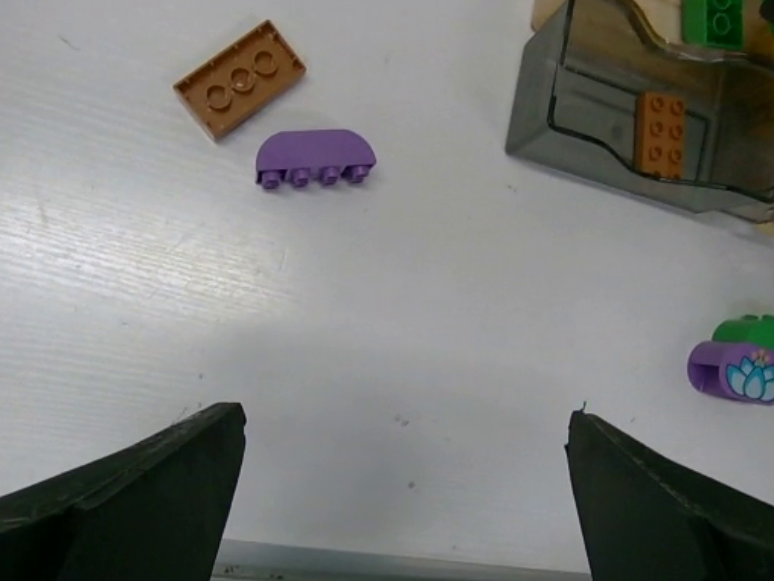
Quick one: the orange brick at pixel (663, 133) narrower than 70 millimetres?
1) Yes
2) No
1)
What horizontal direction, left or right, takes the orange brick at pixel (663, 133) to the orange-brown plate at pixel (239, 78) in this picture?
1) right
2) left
2)
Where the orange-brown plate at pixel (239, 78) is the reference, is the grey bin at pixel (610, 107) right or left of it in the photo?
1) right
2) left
1)
